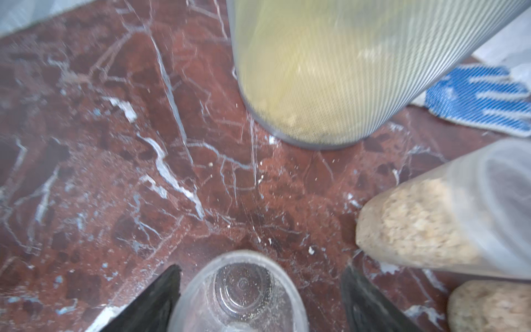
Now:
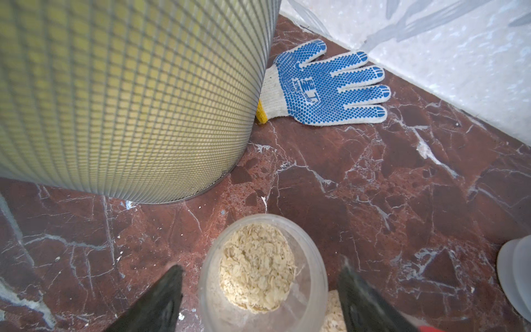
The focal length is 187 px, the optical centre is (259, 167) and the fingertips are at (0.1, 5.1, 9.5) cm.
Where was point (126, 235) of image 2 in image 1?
[267, 164]
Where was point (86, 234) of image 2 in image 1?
[235, 152]
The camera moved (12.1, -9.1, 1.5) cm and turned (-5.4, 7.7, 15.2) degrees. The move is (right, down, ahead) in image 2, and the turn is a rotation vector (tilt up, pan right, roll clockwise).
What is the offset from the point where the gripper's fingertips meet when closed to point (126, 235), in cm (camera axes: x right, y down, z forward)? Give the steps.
Same point in image 1: (267, 164)
Lens distortion: small
With the camera's turn undone = (267, 164) rotated by (5.4, -7.7, -15.2) degrees = (239, 148)
Parallax in x = 239 − 126 = 113 px
Pixels from centre = 239 − 259 = -20 px
Depth = (focal length × move right − pixels from centre × move ahead) ÷ parallax = (187 × 12.1 − (-20) × 1.5) ÷ 113 = (2262.7 − (-30)) ÷ 113 = 2292.7 ÷ 113 = 20.3 cm
Right of the camera ≈ -14.4 cm
Down from the camera ≈ 6.9 cm
From the fingertips = (right, down, depth) − fingertips = (-14.4, 6.9, 20.3) − (0.1, 5.1, 9.5) = (-14.5, 1.8, 10.8) cm
Would closing now pinch that exact spot? no
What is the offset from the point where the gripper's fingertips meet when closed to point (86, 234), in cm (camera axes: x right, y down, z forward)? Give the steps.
Same point in image 1: (235, 152)
Lens distortion: small
With the camera's turn undone = (235, 152) rotated by (5.4, -7.7, -15.2) degrees = (203, 144)
Parallax in x = 203 − 86 = 117 px
Pixels from centre = 203 − 259 = -56 px
Depth = (focal length × move right − pixels from centre × move ahead) ÷ parallax = (187 × 12.1 − (-56) × 1.5) ÷ 117 = (2262.7 − (-84)) ÷ 117 = 2346.7 ÷ 117 = 20.1 cm
Right of the camera ≈ -18.7 cm
Down from the camera ≈ 6.7 cm
From the fingertips = (right, down, depth) − fingertips = (-18.7, 6.7, 20.1) − (0.1, 5.1, 9.5) = (-18.8, 1.6, 10.6) cm
Would closing now pinch that exact spot? no
